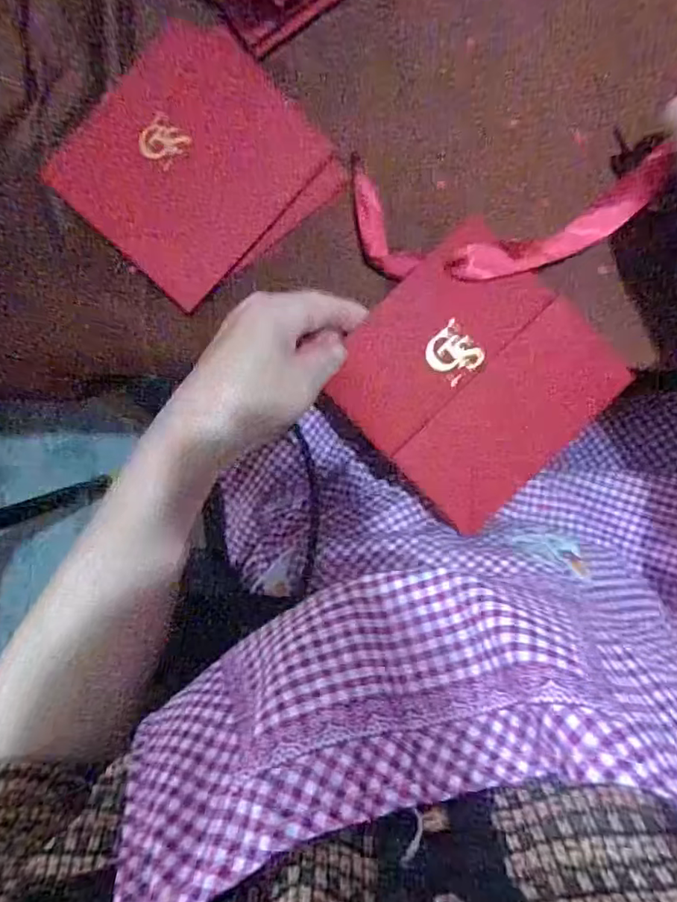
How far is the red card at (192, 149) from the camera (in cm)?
37.5
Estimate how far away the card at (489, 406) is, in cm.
34.6
